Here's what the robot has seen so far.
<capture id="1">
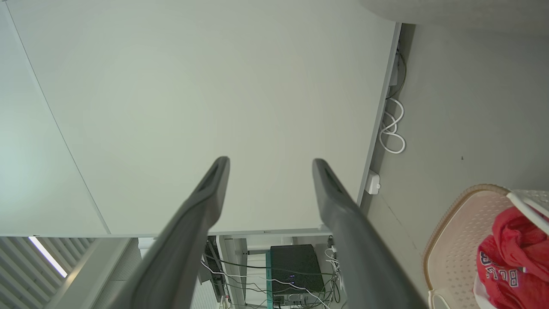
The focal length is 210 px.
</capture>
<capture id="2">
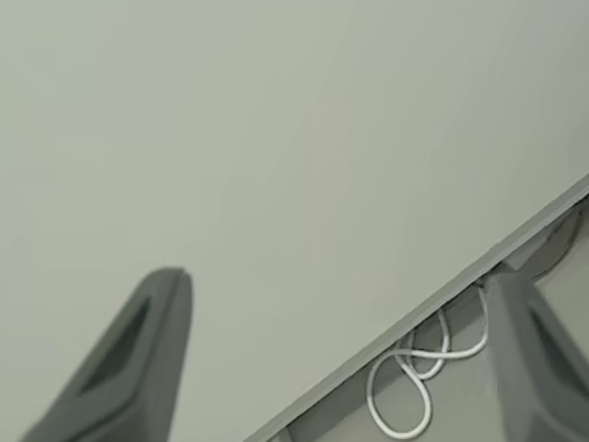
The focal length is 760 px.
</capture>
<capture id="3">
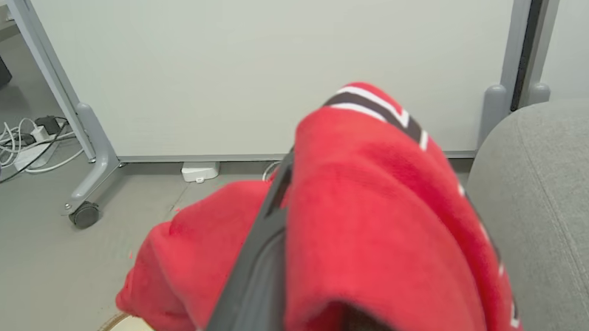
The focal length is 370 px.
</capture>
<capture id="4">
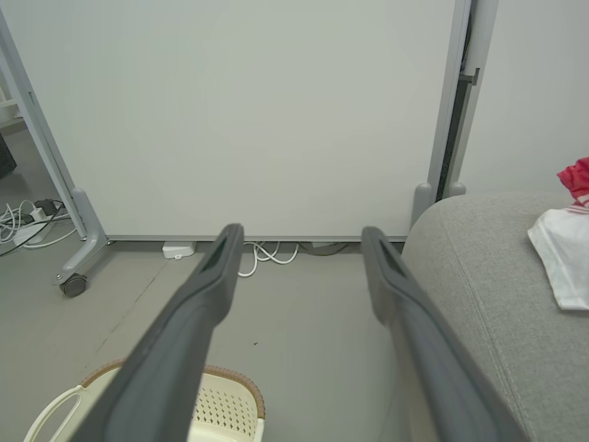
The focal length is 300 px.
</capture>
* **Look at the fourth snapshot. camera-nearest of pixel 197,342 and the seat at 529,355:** pixel 197,342
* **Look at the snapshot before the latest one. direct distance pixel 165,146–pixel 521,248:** 84.2 centimetres
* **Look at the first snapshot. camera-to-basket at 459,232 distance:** 39.3 centimetres
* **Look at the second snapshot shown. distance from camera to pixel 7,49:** 70.5 centimetres
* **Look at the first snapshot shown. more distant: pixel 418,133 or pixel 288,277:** pixel 288,277
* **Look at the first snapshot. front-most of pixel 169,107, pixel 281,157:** pixel 169,107
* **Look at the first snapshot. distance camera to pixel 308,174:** 86.9 centimetres
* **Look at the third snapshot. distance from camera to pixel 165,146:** 95.4 centimetres
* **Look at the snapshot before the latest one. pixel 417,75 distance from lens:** 70.2 centimetres
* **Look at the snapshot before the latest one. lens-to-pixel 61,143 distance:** 129.7 centimetres
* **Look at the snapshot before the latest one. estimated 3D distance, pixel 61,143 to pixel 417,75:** 121.9 centimetres
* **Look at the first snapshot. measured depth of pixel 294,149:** 81.0 centimetres
